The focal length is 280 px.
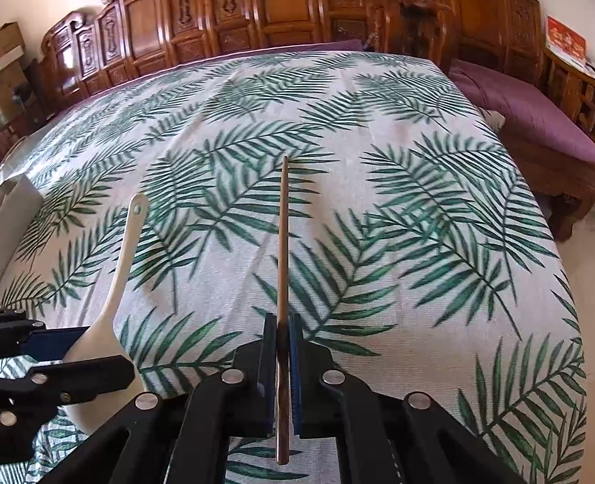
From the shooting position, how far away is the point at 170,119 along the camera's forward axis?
1.020ft

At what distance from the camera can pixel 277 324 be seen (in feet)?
0.381

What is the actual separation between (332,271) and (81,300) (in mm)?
182

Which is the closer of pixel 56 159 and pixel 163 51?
pixel 56 159

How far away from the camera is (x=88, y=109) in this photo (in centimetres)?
49.5

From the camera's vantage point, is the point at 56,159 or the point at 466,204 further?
the point at 56,159

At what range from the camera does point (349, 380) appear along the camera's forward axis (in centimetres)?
7.6

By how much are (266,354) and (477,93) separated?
742 mm

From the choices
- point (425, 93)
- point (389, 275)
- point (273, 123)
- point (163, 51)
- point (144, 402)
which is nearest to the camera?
point (144, 402)

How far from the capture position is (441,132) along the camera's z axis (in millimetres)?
238

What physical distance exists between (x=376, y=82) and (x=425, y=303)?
1.048ft

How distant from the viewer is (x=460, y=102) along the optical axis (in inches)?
11.33

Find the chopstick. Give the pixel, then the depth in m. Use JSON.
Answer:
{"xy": [282, 240], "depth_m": 0.155}

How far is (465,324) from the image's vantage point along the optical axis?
0.125 meters

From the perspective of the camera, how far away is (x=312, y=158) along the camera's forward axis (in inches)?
8.62

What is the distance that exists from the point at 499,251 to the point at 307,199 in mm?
141

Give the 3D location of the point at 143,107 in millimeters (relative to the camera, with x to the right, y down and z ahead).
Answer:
(-258, -234, 375)

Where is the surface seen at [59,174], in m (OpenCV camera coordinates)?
(-0.359, -0.110, 0.292)
